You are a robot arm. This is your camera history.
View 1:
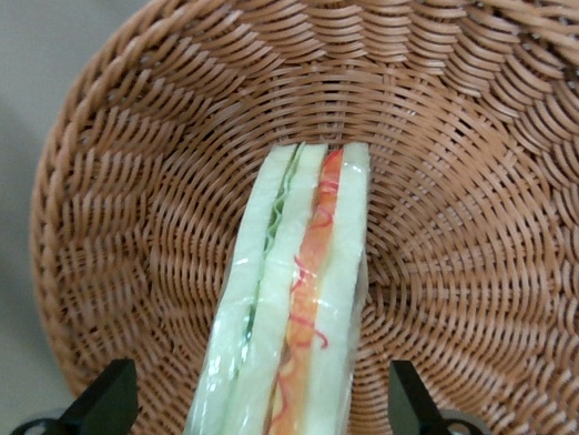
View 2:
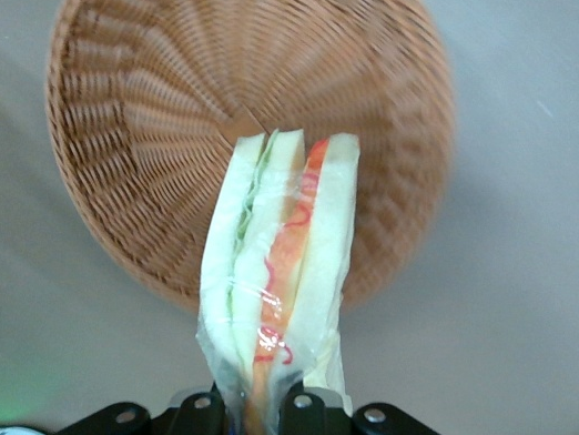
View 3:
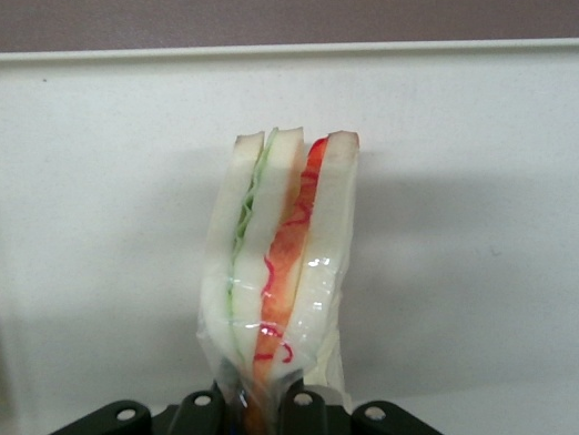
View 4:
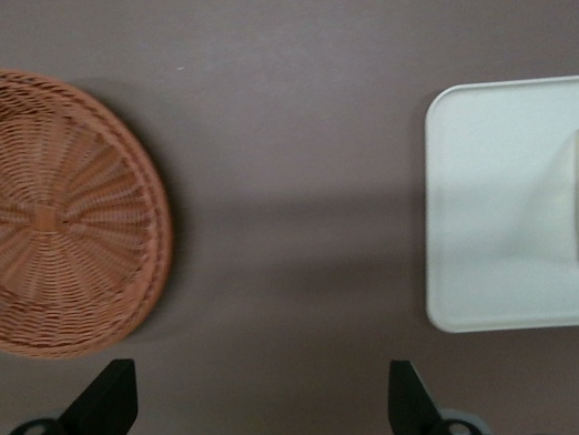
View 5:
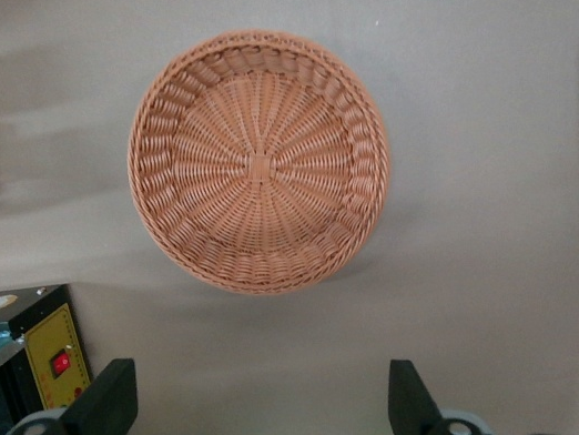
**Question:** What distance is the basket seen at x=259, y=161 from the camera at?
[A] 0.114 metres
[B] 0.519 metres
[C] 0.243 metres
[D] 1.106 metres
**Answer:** B

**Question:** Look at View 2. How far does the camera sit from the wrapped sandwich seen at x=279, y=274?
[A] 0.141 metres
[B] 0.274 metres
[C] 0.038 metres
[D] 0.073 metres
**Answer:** A

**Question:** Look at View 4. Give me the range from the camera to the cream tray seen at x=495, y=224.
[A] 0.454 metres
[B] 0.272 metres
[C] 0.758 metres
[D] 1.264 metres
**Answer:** A

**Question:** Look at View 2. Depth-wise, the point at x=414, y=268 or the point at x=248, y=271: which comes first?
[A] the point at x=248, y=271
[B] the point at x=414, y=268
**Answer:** A

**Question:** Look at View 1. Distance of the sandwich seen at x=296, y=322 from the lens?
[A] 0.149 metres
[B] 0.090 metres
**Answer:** A

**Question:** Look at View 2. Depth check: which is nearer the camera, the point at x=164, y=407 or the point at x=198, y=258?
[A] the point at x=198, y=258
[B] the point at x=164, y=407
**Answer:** A

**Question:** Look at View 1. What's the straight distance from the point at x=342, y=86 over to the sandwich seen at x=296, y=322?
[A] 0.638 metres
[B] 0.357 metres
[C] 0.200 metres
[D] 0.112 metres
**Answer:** D

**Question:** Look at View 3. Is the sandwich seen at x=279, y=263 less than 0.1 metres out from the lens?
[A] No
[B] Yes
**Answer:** A

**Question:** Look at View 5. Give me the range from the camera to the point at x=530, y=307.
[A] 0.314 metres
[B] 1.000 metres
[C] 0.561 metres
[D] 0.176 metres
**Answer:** C

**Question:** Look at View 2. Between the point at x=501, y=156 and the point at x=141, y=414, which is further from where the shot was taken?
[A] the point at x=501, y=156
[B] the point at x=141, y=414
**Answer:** A

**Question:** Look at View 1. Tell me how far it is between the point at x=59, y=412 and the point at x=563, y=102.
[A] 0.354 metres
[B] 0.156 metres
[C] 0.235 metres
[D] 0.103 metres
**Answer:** A

